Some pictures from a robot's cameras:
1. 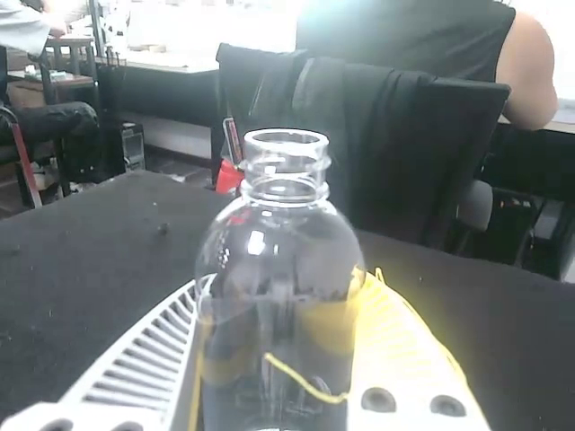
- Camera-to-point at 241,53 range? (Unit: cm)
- 64.7 centimeters
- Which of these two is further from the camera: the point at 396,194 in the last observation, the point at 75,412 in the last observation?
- The point at 396,194 in the last observation
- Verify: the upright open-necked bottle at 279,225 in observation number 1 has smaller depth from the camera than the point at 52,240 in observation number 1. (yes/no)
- Yes
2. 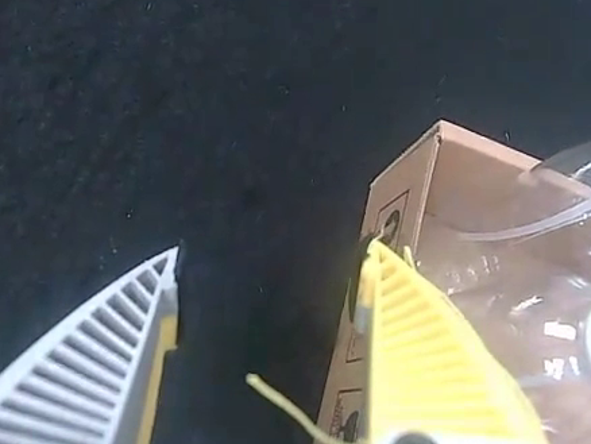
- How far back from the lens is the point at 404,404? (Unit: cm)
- 9.3 centimeters
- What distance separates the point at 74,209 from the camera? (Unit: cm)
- 19.6 centimeters
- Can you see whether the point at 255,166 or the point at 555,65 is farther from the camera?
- The point at 555,65
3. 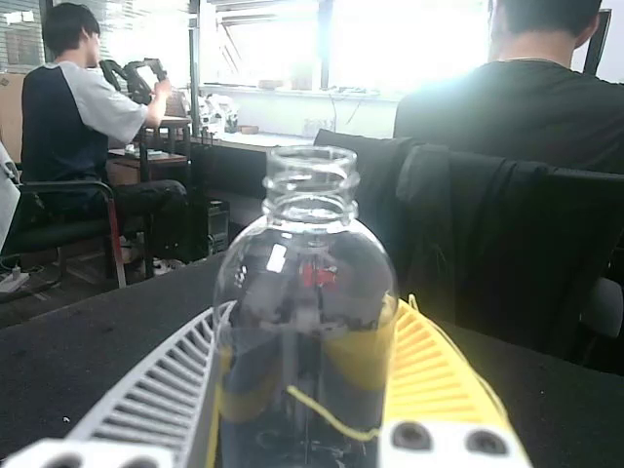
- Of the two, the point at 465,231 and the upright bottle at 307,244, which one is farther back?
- The point at 465,231
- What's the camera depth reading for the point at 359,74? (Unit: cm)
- 229.7 centimeters
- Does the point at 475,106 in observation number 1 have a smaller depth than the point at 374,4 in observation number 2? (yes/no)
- No
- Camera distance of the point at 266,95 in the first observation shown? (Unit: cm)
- 63.1 centimeters
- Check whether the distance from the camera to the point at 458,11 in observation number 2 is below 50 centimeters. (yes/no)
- Yes
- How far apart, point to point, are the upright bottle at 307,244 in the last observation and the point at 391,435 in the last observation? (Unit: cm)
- 3.9 centimeters
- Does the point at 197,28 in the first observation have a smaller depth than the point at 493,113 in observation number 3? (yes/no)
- No
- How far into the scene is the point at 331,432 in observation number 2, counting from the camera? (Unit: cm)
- 18.3 centimeters
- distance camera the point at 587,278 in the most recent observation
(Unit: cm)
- 59.0 centimeters
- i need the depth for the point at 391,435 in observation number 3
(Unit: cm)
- 7.5 centimeters
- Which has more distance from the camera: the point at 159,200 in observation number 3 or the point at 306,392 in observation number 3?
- The point at 159,200 in observation number 3
